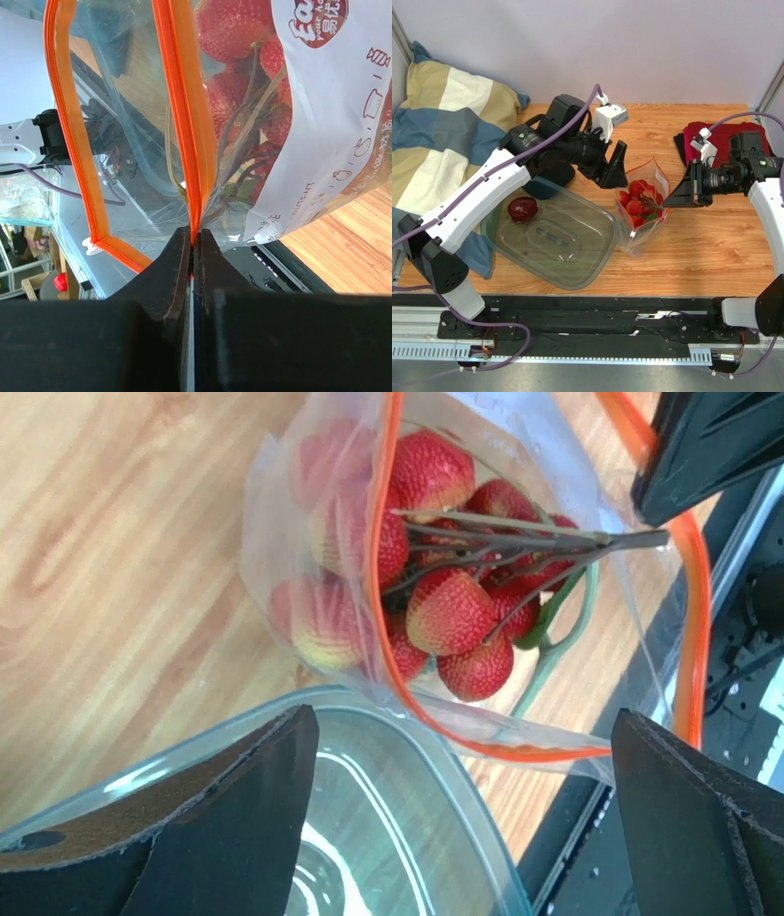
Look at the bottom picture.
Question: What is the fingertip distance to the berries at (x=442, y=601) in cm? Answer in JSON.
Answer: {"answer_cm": 11.1}

